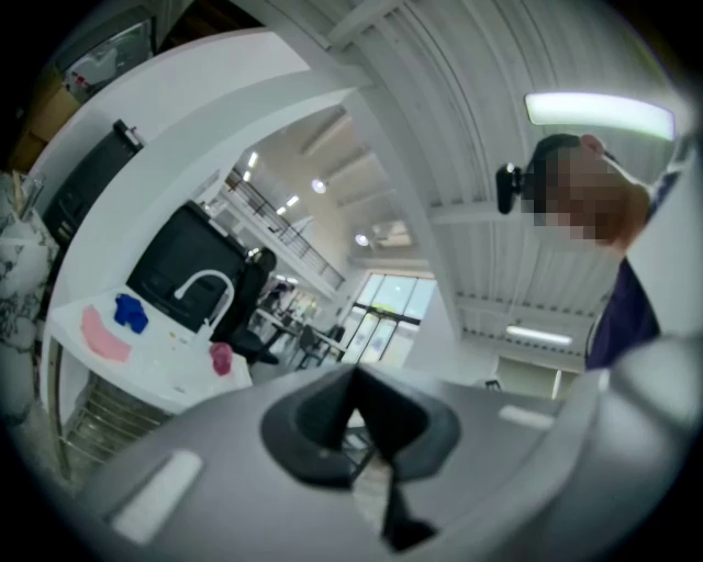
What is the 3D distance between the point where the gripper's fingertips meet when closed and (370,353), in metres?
5.615

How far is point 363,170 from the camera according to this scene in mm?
4452

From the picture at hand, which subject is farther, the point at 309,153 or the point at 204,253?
the point at 309,153

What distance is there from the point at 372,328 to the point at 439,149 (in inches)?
210.94

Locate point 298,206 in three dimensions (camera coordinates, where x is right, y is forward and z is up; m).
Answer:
(-2.131, 5.845, 2.891)

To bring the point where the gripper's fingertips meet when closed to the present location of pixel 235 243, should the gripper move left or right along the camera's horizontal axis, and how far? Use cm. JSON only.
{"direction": "left", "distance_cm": 69.3}

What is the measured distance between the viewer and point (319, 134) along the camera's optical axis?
3.948 m

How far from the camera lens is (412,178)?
1362 millimetres

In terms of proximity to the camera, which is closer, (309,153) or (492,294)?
(492,294)

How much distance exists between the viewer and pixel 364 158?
13.199 feet

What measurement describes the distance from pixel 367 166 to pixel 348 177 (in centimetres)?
86.2

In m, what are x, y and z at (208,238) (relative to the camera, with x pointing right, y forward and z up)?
(-0.829, 0.744, 0.246)

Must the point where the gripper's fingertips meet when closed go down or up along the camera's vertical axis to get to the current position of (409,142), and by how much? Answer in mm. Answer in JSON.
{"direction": "up", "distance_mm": 1338}

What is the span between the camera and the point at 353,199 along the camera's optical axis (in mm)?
5725

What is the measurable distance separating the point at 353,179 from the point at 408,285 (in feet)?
13.691

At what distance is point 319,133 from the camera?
153.94 inches

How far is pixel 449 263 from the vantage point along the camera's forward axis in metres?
2.261

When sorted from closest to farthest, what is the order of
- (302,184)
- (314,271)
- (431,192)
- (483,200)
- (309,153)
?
(483,200) → (431,192) → (309,153) → (302,184) → (314,271)

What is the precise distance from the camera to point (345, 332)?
6188 millimetres

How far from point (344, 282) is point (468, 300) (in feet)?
18.145

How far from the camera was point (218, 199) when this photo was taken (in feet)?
13.781

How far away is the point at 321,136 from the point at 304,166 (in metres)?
1.425

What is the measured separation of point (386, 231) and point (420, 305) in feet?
9.428

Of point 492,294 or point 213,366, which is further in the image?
point 492,294

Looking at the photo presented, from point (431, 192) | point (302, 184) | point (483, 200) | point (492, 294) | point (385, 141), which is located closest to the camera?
point (385, 141)

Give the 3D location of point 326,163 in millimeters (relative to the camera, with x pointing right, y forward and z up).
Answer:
(-924, 4909, 4095)

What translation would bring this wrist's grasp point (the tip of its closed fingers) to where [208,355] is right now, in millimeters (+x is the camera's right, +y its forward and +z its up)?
(-682, 469, -287)
